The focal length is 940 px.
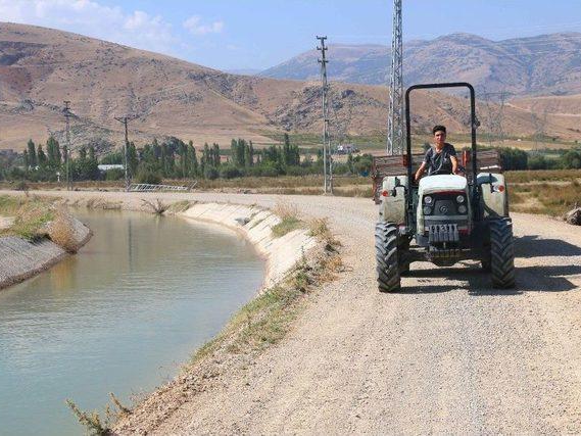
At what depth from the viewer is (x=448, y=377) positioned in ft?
32.2

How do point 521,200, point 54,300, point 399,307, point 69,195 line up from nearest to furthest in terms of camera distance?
point 399,307
point 54,300
point 521,200
point 69,195

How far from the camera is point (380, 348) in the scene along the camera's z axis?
37.0 ft

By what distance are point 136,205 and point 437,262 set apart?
5283 centimetres

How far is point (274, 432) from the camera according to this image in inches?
337

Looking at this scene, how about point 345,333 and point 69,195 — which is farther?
point 69,195

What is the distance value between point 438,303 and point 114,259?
22.5 m

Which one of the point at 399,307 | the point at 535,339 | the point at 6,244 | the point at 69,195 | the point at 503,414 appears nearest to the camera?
the point at 503,414

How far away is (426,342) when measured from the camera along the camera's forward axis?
1142 centimetres

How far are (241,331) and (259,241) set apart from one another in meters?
23.8

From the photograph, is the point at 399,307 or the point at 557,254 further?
the point at 557,254

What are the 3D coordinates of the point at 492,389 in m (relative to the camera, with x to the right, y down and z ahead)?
(2.00, 1.70, 9.33)

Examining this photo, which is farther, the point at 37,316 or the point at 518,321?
the point at 37,316

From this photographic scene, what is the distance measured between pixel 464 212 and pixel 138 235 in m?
32.2

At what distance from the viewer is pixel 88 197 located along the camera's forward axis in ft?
241

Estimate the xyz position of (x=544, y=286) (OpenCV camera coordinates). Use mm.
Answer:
(4095, 1102, 15161)

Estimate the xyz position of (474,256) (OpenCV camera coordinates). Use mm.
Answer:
(2891, 610, 14803)

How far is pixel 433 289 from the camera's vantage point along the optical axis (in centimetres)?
1536

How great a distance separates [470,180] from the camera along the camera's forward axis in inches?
624

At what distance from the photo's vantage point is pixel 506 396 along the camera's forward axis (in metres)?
9.09

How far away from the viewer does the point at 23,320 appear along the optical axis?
2219cm

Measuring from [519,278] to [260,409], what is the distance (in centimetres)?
808

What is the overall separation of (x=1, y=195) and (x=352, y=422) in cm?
7130
